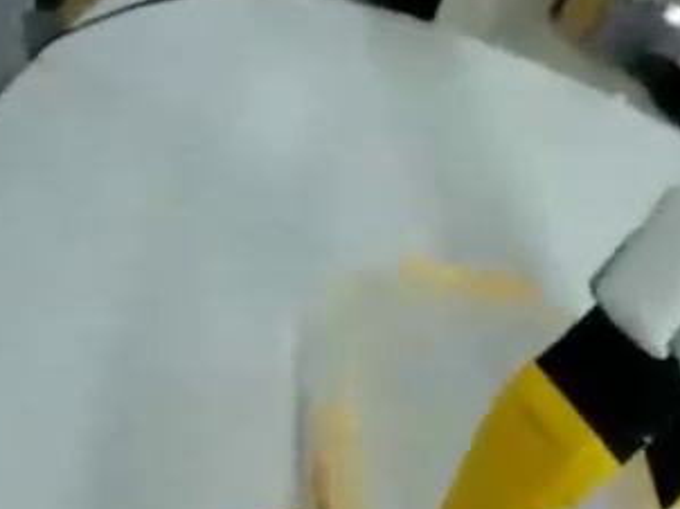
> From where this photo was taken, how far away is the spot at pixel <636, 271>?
About 7.6 cm
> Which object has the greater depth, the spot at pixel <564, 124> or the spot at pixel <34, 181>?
The spot at pixel <564, 124>
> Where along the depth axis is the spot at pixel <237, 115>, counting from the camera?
About 32.9 cm
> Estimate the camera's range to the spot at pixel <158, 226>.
About 24.5 cm
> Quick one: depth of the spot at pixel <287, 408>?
About 19.4 cm
